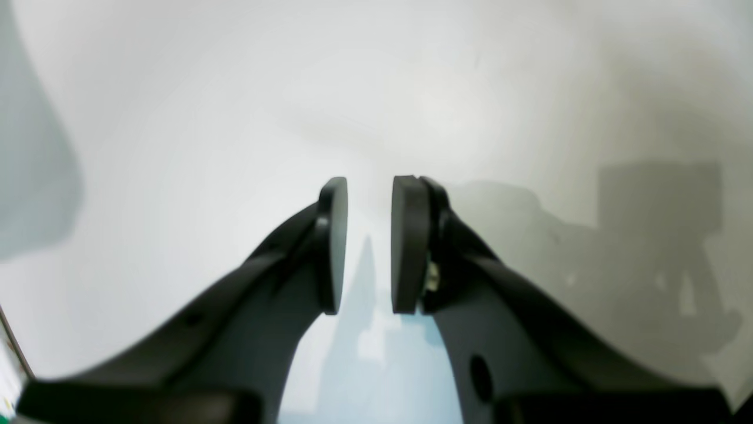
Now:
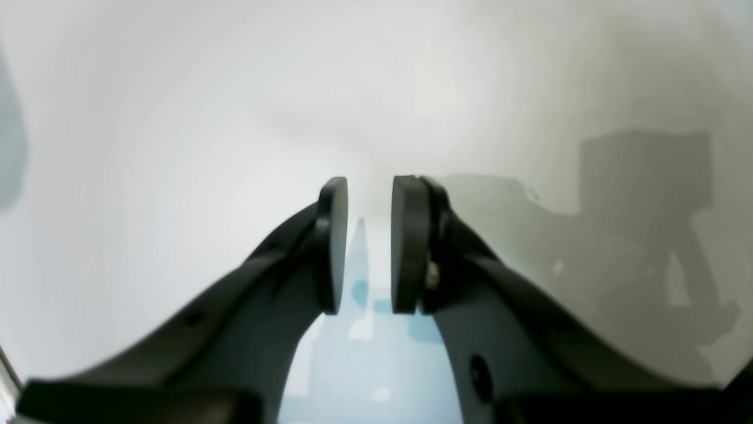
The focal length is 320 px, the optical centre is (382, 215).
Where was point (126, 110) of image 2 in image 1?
[176, 150]
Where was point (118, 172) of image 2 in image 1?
[165, 206]
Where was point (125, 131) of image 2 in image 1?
[174, 169]
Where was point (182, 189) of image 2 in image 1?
[224, 222]
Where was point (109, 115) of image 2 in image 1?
[160, 155]
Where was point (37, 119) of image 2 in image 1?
[94, 157]
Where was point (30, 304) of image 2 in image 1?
[75, 329]
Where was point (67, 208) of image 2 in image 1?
[117, 238]
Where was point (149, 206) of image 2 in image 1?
[193, 238]
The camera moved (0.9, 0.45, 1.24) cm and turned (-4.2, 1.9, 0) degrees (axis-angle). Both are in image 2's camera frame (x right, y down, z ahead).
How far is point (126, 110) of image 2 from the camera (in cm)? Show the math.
Match in image 1: (176, 150)
Lens distortion: small
Corrected for the turn = (176, 150) rotated by (4.2, -1.9, 0) degrees = (157, 123)
Disparity in x = 157 - 126 = 31 px
Pixels from centre = 157 - 382 = -225 px
Depth = (focal length * move right - pixels from centre * move ahead) / disparity = (320 * 0.9 - (-225) * 1.24) / 31 = (288 - (-279)) / 31 = 567 / 31 = 18.3 cm
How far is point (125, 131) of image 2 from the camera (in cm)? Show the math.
Match in image 1: (174, 169)
Lens distortion: small
Corrected for the turn = (174, 169) rotated by (4.2, -1.9, 0) degrees = (156, 143)
Disparity in x = 156 - 125 = 31 px
Pixels from centre = 156 - 382 = -226 px
Depth = (focal length * move right - pixels from centre * move ahead) / disparity = (320 * 0.9 - (-226) * 1.24) / 31 = (288 - (-280.24)) / 31 = 568.24 / 31 = 18.3 cm
